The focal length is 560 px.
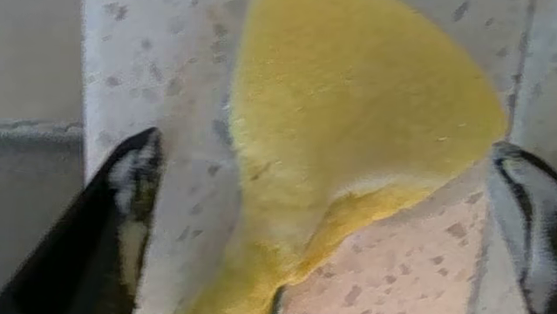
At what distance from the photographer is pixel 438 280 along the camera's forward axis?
0.425 ft

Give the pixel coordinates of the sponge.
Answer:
(327, 154)

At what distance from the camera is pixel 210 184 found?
4.87 inches

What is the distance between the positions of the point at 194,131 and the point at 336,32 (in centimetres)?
3.7

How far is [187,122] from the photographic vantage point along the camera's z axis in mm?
120

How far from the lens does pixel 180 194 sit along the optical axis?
0.408ft

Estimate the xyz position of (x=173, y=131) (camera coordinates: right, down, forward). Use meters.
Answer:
(-0.023, -0.006, 0.120)

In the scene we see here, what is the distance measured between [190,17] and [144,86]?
1.7cm

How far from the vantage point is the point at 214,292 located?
0.119 meters

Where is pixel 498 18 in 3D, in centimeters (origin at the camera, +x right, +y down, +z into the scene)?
(4.6, -2.9, 11.7)

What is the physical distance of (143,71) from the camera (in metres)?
0.117

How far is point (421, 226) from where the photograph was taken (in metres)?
0.125

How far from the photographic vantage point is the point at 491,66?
0.120 m

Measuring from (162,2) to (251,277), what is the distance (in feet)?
0.193
